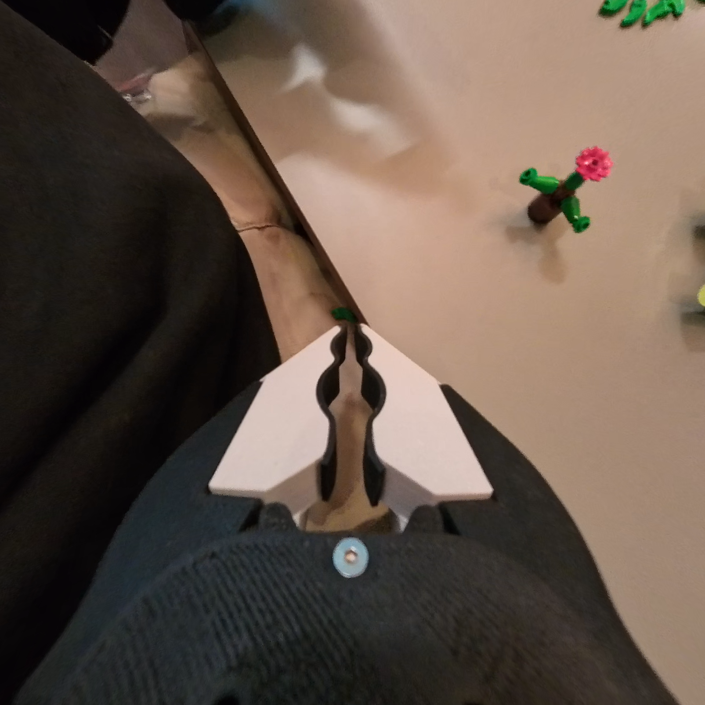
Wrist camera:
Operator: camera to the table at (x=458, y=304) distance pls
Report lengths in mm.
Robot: 162
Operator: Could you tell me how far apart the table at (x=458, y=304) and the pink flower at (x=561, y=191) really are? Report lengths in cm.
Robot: 7.0
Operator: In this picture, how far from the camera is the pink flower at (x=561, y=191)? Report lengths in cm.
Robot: 14.4
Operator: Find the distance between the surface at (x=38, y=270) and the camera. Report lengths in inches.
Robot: 4.2
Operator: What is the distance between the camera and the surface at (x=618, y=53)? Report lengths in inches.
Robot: 6.7
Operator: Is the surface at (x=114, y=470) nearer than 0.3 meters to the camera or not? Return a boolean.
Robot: True
